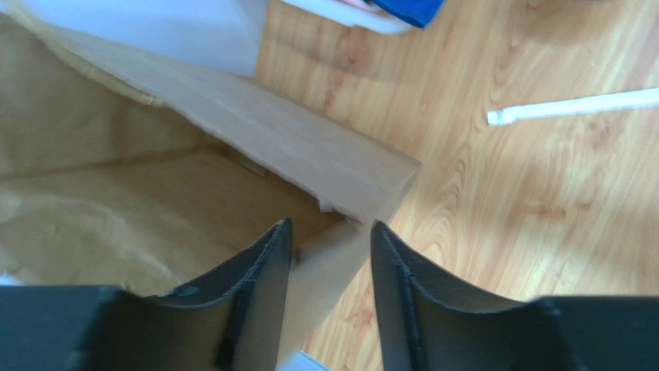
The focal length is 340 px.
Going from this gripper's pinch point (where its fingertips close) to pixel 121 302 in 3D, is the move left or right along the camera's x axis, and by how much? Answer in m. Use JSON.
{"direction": "left", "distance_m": 0.021}

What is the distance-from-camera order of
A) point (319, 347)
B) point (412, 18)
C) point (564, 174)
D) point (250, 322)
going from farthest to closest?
point (319, 347), point (564, 174), point (412, 18), point (250, 322)

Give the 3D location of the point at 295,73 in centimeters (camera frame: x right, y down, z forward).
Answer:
(-5.4, -15.9, 46.3)

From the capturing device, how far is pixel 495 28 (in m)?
0.35

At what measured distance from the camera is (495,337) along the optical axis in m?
0.04

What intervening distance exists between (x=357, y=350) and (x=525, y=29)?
43.9 centimetres

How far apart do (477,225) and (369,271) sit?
0.487 ft

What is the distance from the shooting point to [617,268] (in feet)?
1.06

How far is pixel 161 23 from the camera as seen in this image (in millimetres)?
352

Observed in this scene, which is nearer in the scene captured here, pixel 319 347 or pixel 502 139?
pixel 502 139

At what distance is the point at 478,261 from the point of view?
38.1 cm

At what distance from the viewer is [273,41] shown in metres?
0.47

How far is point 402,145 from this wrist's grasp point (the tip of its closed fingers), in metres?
0.28

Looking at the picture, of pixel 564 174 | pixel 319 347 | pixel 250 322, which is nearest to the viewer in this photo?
pixel 250 322

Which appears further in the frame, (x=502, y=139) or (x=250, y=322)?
(x=502, y=139)

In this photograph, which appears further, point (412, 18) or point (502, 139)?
point (502, 139)

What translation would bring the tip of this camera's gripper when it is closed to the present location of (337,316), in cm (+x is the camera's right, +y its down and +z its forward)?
(0.6, 16.2, 32.3)

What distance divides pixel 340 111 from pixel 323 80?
0.161ft

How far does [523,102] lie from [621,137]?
0.297ft

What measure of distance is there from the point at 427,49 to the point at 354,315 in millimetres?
352

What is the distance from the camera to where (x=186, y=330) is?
46 millimetres

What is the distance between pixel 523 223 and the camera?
14.04 inches

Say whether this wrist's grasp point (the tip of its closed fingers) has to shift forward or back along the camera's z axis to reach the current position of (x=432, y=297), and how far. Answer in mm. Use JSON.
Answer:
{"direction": "back", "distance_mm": 79}

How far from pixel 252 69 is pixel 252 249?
0.44 meters

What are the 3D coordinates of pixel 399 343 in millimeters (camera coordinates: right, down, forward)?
(16, 37, 79)

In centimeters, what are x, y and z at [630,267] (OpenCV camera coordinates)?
(28.6, 7.6, 31.9)

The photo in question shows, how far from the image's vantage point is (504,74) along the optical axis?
0.35m
